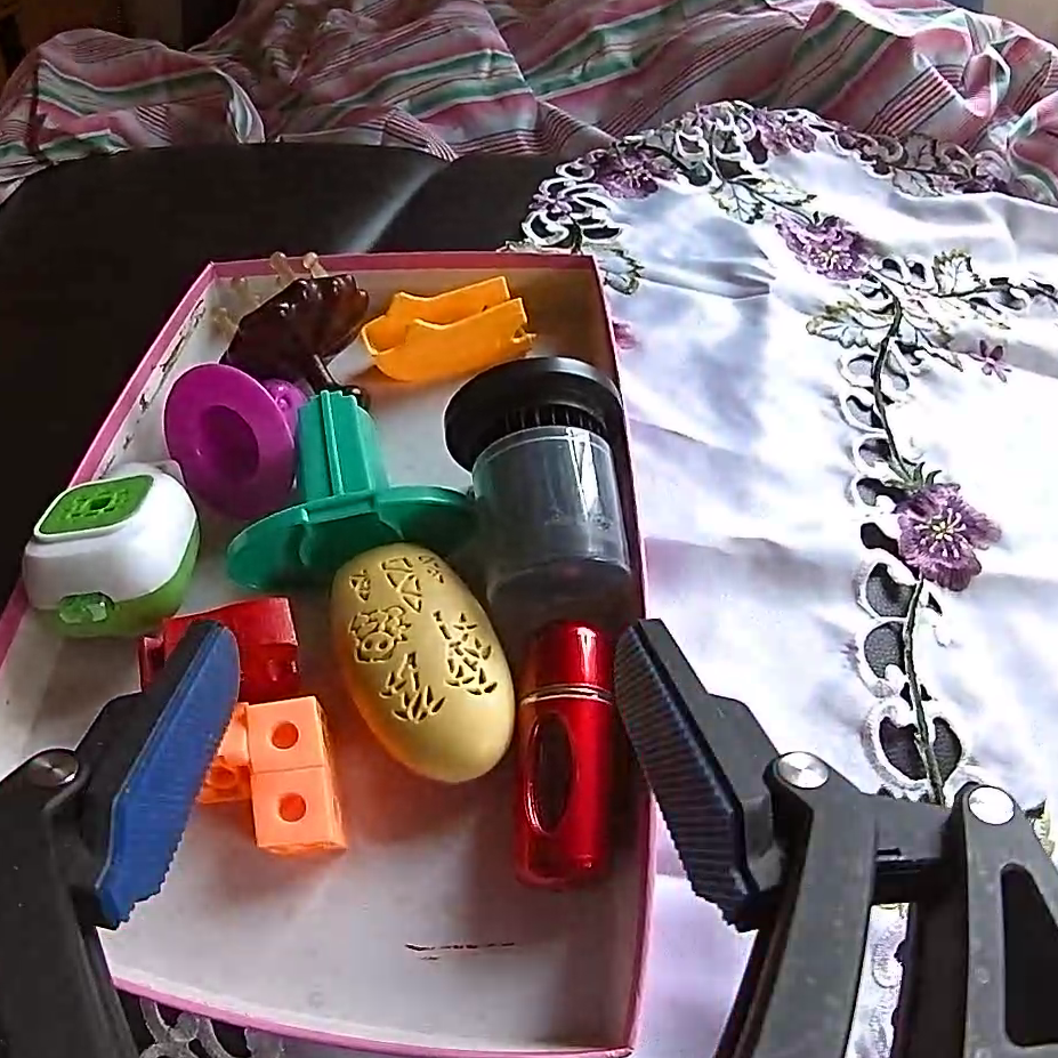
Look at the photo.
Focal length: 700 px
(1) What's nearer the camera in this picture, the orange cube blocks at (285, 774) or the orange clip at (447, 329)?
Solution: The orange cube blocks
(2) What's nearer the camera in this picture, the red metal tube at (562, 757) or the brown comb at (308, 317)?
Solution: The red metal tube
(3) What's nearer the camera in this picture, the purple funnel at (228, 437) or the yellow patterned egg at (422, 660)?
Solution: The yellow patterned egg
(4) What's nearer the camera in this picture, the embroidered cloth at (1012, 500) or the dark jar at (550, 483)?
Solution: The dark jar
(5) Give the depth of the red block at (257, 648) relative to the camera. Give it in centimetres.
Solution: Approx. 18.1 cm
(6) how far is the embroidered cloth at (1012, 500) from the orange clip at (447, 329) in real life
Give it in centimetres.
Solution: Approx. 26.1 cm
